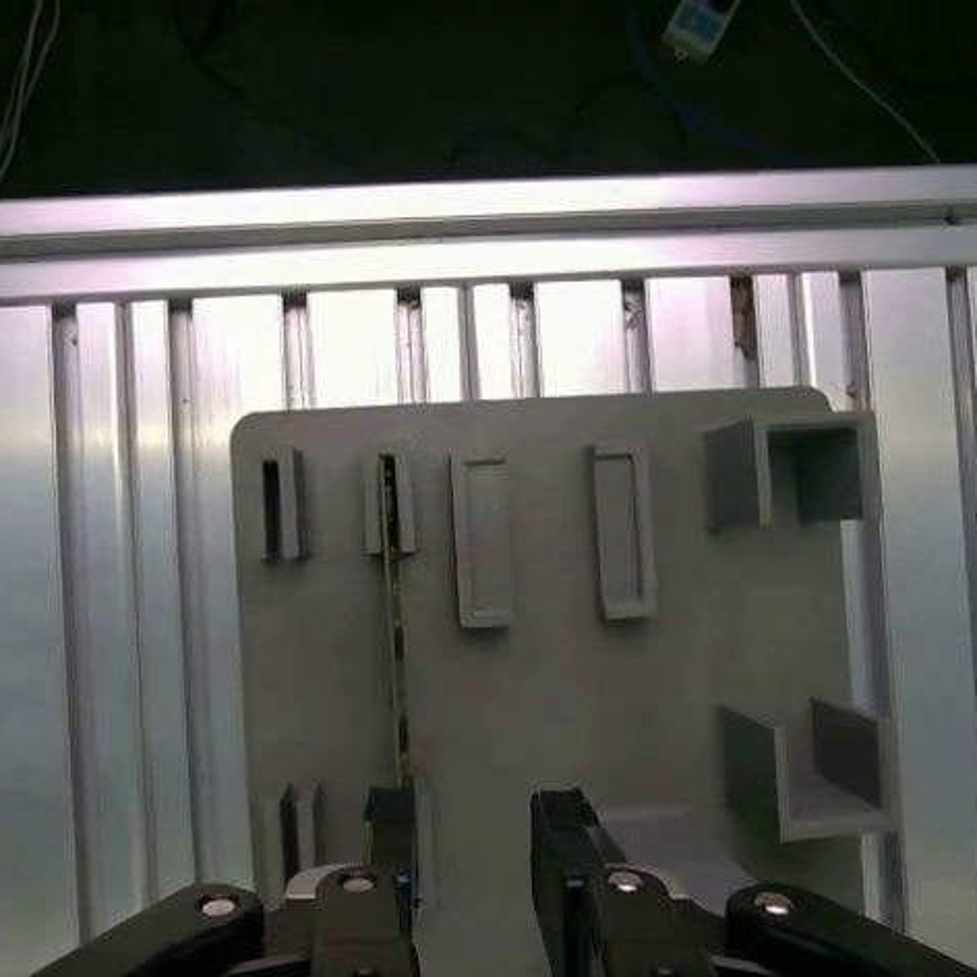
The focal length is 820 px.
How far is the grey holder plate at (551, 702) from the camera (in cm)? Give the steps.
True span ≈ 20.5 cm
Edge pixels: (247, 711), (847, 680)
Span in the image = √((847 − 247)² + (711 − 680)²) = 601 px
Depth = focal length × true span ÷ span in the image = 820 × 20.5 ÷ 601 = 28.0 cm
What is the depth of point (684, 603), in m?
0.28
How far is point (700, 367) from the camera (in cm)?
28.9
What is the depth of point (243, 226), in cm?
28.4
